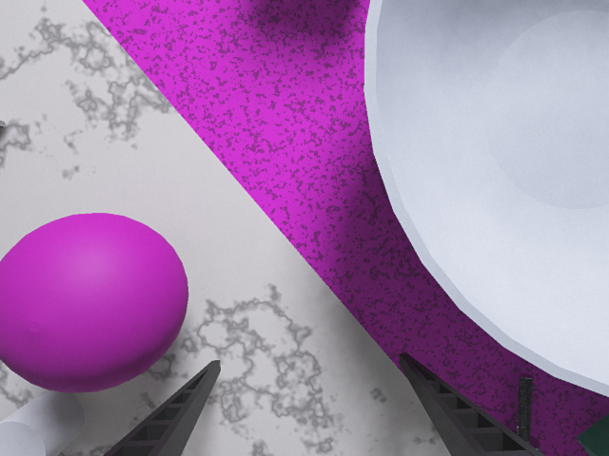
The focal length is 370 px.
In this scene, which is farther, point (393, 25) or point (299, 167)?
point (299, 167)

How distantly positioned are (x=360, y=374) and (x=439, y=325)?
0.038 m

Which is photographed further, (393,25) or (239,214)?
(239,214)

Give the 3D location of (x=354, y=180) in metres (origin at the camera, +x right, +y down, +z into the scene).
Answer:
(0.020, -0.019, 0.148)

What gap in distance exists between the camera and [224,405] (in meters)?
0.153

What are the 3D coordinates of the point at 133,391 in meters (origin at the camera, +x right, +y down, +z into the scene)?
(-0.070, 0.068, 0.152)

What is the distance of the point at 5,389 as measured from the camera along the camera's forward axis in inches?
6.01

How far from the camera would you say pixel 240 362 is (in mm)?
152

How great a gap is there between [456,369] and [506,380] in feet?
0.070

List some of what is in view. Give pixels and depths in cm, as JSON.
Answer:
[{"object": "cap", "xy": [42, 426], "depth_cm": 13.3}, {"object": "ball", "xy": [89, 302], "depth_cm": 9.6}, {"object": "bolt", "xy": [525, 410], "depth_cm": 14.4}]

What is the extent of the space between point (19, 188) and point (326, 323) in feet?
0.442

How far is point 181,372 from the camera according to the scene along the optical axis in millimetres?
152

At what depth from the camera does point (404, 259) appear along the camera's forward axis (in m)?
0.149

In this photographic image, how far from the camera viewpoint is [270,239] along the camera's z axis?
14.9 cm

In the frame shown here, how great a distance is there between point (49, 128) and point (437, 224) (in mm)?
152

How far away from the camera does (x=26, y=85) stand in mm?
146

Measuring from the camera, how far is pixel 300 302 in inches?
5.91
